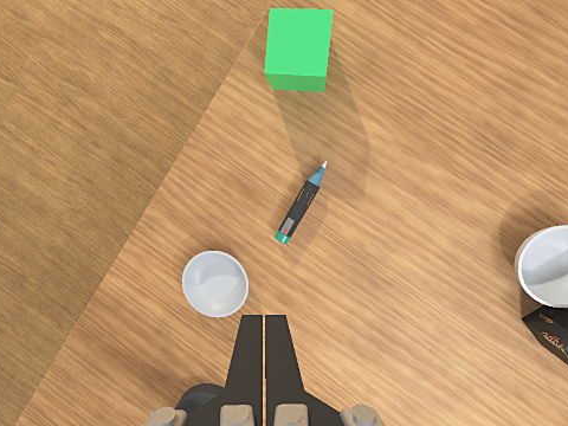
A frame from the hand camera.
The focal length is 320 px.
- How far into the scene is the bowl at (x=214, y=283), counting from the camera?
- 15.0 in
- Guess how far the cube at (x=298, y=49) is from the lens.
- 11.4 in
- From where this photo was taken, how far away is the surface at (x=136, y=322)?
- 15.8 in
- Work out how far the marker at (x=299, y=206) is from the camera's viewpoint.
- 13.7 in
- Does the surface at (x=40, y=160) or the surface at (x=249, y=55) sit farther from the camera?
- the surface at (x=40, y=160)
